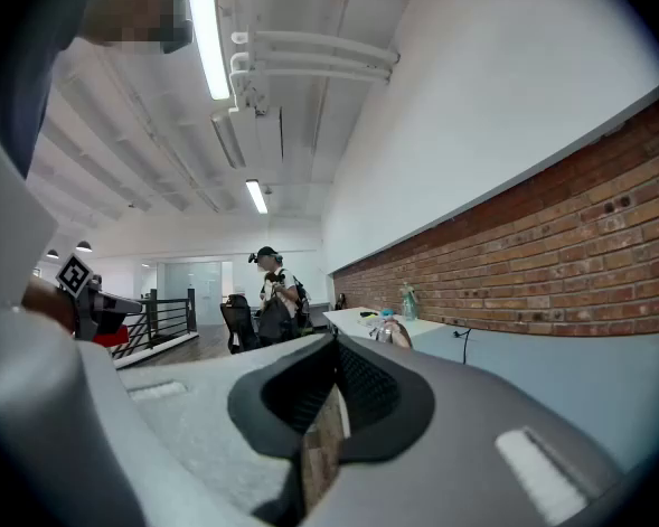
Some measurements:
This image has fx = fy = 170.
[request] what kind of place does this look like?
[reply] an indoor office or workshop space
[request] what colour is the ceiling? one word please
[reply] white
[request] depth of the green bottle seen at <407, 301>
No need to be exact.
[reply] 1.2 metres
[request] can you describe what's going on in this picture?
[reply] it's a wide-angle view of a bright indoor space, with the gripper's grey body and black jaws filling the foreground. someone in a cap stands near a dark office chair, and there's a table with assorted items along the wall on the right. long lights hang from the white ceiling, and there's a railing off to the left.
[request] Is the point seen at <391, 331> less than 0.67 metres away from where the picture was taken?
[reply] Yes
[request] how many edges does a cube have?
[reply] twelve edges
